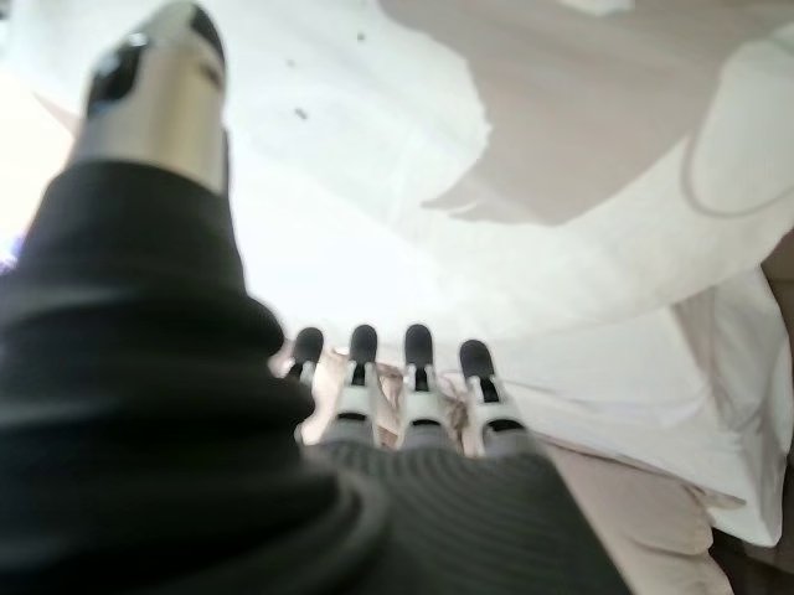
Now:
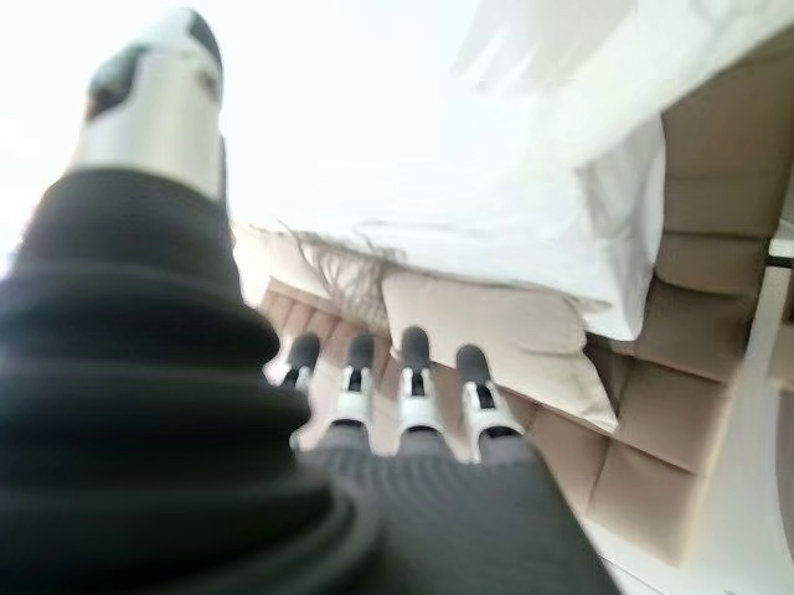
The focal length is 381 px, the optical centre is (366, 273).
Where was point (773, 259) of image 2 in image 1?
out of view
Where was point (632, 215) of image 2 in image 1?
[761, 406]
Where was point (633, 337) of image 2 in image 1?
[772, 542]
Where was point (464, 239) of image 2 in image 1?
[563, 404]
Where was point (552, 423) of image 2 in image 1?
out of view
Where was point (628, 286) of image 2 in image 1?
[763, 484]
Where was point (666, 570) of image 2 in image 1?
out of view
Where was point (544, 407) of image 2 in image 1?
out of view
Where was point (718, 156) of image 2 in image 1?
out of view
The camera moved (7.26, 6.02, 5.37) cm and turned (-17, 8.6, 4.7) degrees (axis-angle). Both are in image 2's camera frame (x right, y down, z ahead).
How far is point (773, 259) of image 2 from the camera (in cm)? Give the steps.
In image 1: out of view, so can't triangulate
Depth by eye ≈ 73.7 cm
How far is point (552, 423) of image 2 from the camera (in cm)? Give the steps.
In image 1: out of view, so can't triangulate
Depth by eye ≈ 107.2 cm
